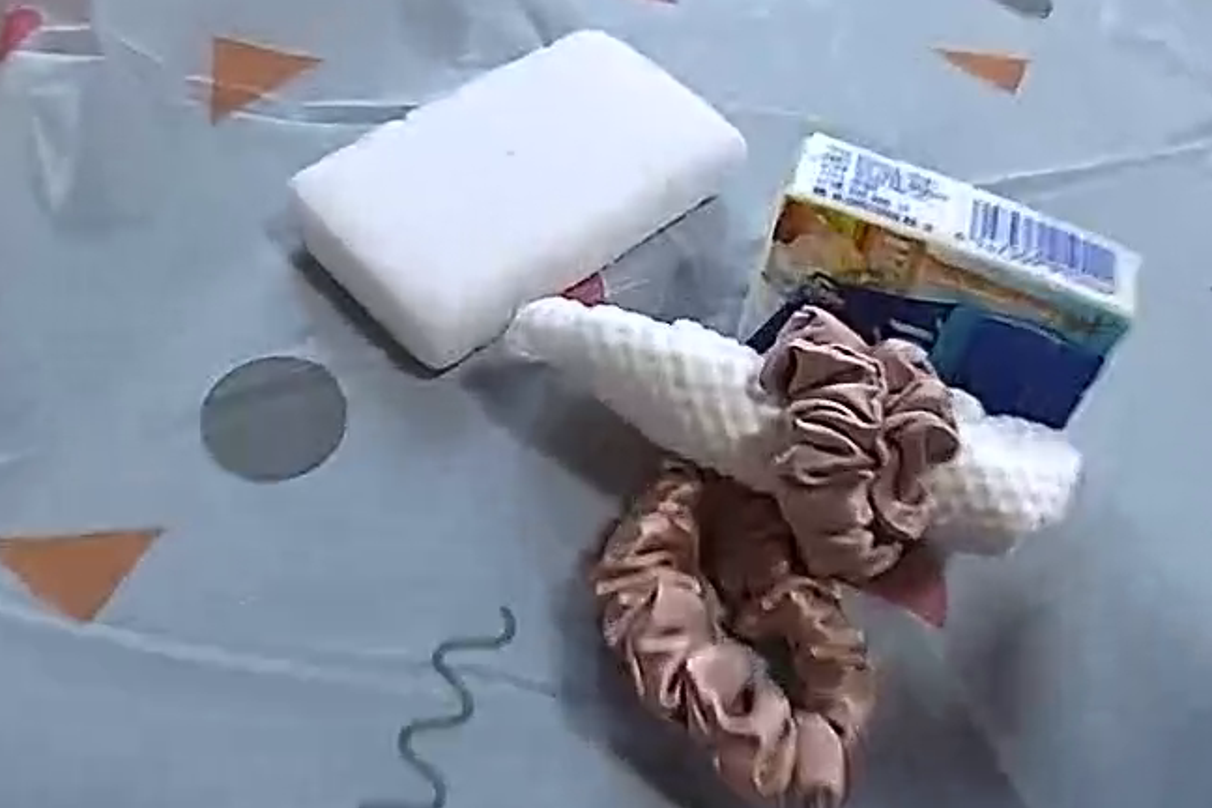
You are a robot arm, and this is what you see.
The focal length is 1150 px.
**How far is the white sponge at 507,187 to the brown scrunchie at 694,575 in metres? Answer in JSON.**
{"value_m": 0.101}

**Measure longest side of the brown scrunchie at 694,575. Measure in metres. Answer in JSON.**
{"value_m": 0.065}

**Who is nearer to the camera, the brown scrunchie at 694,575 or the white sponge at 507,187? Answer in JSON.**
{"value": "brown scrunchie"}

